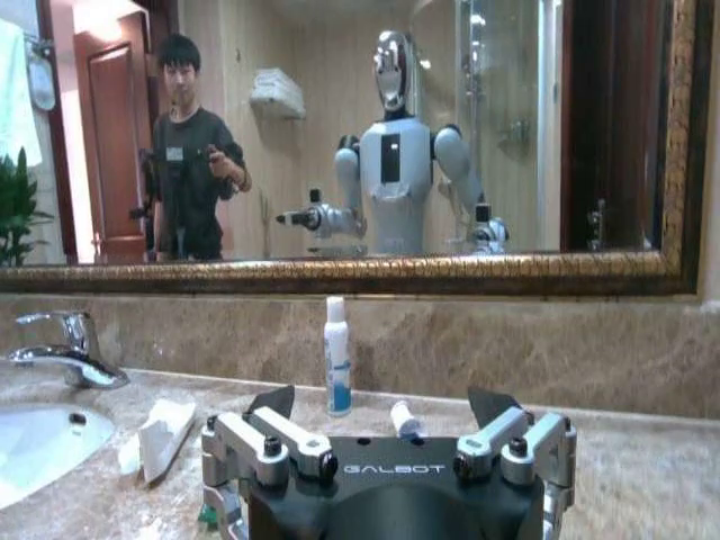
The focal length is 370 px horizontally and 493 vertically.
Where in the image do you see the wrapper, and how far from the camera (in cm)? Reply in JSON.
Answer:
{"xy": [159, 440], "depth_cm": 45.1}

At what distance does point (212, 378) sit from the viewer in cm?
73.6

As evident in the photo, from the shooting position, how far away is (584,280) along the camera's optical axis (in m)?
0.523

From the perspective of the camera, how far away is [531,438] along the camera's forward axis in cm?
14.0

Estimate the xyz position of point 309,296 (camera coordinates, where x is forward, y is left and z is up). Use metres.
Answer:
(0.665, 0.095, -0.026)

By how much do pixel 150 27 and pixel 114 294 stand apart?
1962 millimetres

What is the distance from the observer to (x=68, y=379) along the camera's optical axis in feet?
2.469

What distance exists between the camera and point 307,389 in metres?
0.667

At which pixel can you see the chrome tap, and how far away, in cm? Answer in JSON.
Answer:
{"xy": [62, 350], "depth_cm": 68.5}

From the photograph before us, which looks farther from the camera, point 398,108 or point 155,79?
point 155,79

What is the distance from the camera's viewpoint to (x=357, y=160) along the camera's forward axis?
58.51 inches

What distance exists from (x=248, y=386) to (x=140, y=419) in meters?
0.179

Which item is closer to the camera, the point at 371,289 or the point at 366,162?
the point at 371,289

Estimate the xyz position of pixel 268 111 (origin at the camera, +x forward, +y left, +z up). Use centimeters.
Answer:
(259.9, 66.8, 88.3)

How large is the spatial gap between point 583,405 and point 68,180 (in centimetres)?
207.0

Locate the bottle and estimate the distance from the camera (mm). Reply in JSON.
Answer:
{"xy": [336, 356], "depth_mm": 566}

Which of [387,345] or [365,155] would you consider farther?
[365,155]

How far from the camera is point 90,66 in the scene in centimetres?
232.3

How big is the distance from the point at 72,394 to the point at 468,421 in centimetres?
75.4

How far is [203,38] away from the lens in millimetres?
2215
